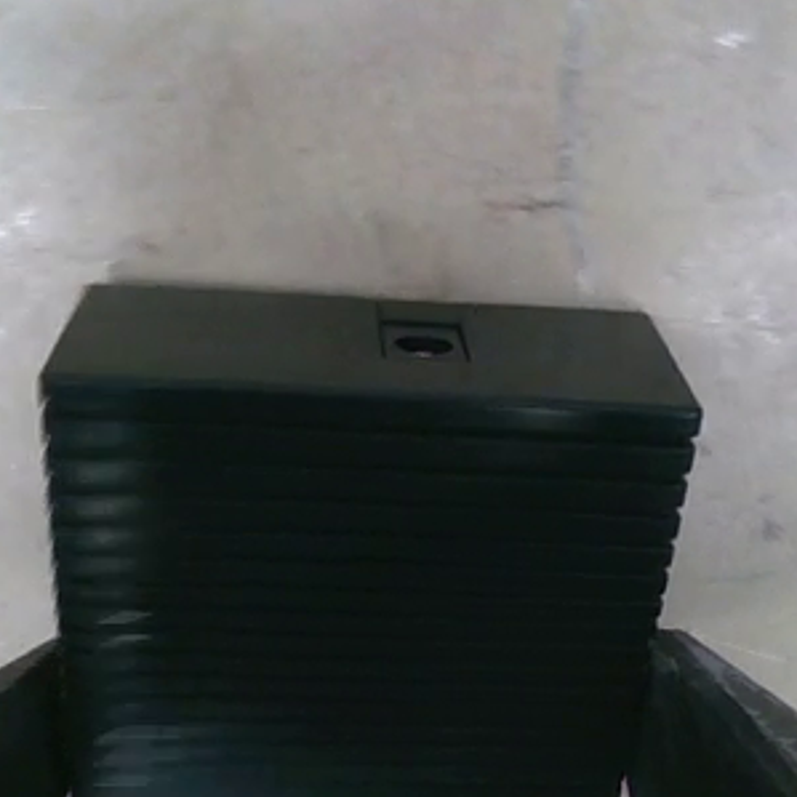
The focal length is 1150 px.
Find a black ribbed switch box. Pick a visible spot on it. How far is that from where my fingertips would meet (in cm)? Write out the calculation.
Where the fingertips would meet: at (369, 649), depth ≈ 14.8 cm
Black ribbed switch box: at (369, 483), depth ≈ 11.8 cm
Ahead = object depth − fingertip depth = 11.8 − 14.8 = -3.0 cm
Right of the fingertips ≈ 0.2 cm
Down from the fingertips ≈ -2.2 cm
Distance = √(ahead² + right² + down²) = √((-3.0)² + 0.2² + (-2.2)²) = 3.7 cm
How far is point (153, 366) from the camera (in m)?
0.114
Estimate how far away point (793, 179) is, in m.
0.131
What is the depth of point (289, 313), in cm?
13.0
